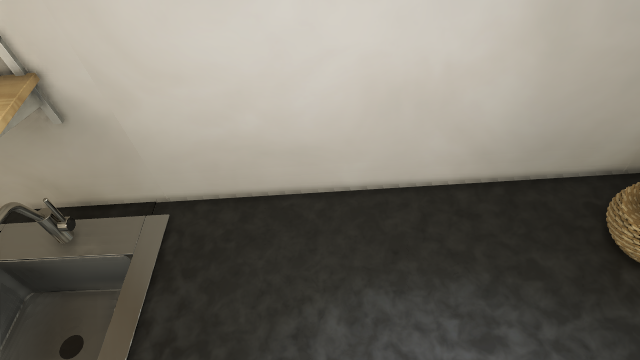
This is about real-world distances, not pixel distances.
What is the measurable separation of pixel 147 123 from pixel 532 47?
87.0cm

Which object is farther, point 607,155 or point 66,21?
point 607,155

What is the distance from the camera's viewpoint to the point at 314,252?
1.09 metres

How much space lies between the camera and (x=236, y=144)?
1.08 metres

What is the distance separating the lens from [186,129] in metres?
1.04

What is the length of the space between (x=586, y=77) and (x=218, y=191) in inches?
37.40

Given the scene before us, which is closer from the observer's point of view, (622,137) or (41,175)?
(622,137)

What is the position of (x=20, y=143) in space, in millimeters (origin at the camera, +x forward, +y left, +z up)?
(1085, 764, 93)

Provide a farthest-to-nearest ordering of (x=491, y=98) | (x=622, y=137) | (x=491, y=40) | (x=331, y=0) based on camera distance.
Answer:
1. (x=622, y=137)
2. (x=491, y=98)
3. (x=491, y=40)
4. (x=331, y=0)

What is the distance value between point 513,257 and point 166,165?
911mm

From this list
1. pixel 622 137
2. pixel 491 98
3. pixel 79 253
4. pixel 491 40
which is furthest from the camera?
pixel 79 253

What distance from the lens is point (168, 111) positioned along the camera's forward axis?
996 millimetres

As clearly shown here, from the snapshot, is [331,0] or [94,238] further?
[94,238]

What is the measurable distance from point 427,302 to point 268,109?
574 mm

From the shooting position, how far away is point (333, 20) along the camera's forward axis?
816 mm

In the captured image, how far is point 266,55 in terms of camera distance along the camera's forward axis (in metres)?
0.88

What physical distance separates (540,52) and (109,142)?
3.335ft

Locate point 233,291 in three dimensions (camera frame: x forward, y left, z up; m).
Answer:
(1.043, 0.212, -0.273)

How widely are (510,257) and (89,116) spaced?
3.472 feet

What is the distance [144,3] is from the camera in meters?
0.80

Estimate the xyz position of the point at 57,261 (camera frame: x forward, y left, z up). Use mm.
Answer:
(1176, 726, -225)

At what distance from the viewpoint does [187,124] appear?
3.368 feet

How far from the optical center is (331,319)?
0.97 m
